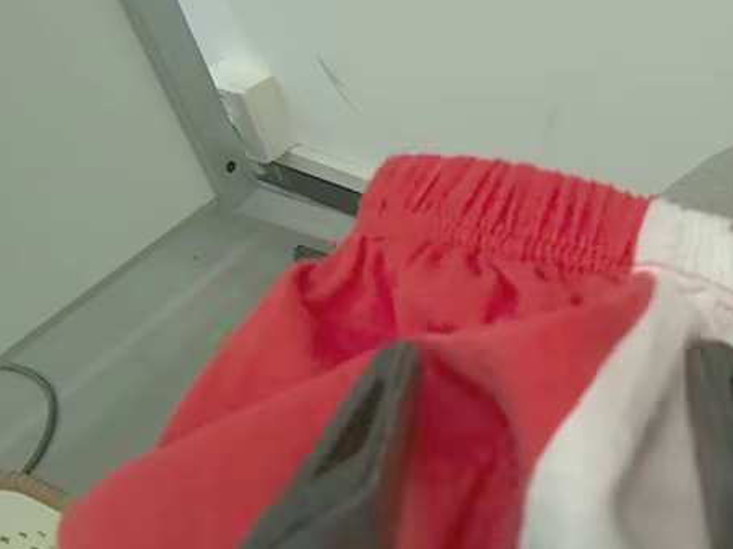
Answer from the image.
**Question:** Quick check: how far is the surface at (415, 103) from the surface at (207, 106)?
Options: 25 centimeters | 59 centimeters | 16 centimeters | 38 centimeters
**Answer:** 25 centimeters

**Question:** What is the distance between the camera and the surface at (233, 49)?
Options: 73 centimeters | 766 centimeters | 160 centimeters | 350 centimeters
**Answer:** 73 centimeters

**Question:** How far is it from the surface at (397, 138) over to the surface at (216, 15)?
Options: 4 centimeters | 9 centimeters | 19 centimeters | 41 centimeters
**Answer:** 19 centimeters

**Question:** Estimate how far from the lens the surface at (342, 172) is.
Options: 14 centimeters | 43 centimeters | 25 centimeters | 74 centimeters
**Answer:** 74 centimeters

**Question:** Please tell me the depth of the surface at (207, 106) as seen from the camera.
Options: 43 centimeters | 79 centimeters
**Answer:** 79 centimeters

